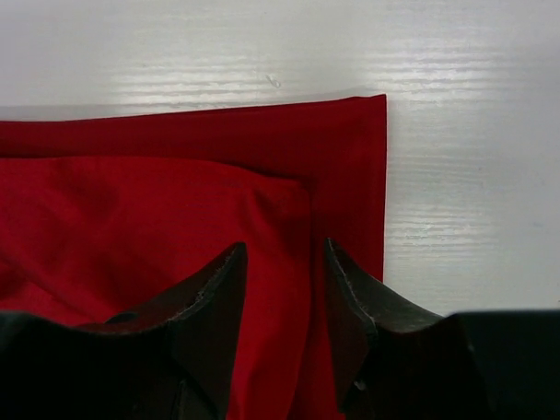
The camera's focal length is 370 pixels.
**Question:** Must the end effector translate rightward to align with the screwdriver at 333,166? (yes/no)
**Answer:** not in this picture

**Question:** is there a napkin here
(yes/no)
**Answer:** yes

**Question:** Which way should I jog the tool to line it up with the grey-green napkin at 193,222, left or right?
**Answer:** not visible

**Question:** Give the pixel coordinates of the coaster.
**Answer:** no coaster visible

